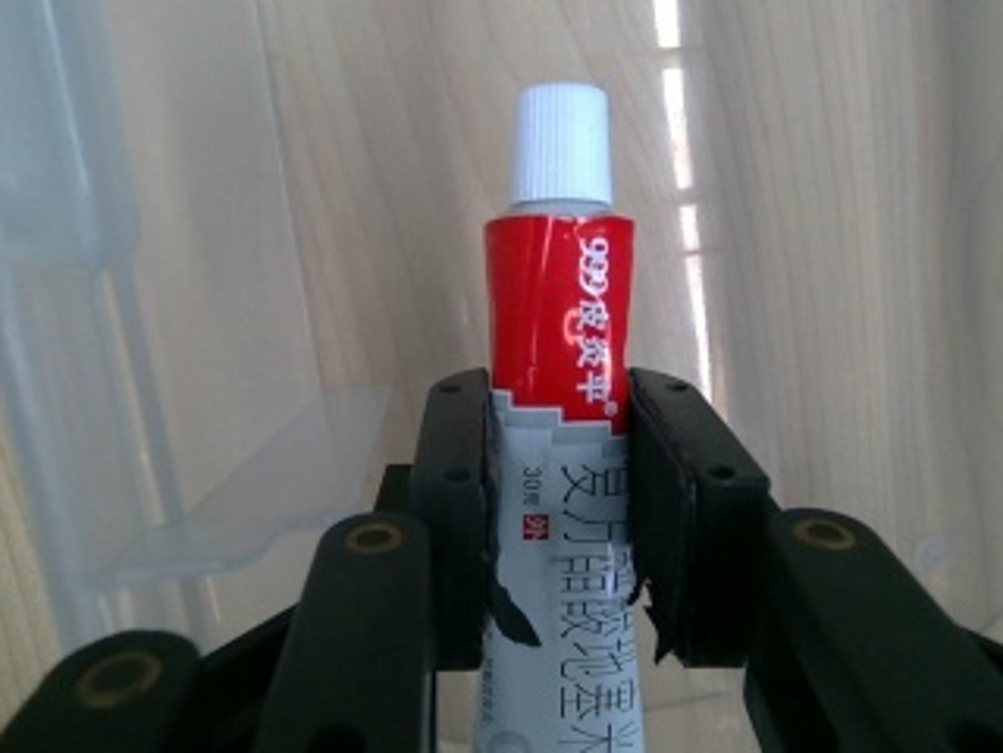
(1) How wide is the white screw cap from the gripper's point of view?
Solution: 0.012 m
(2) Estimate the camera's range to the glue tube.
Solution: 0.087 m
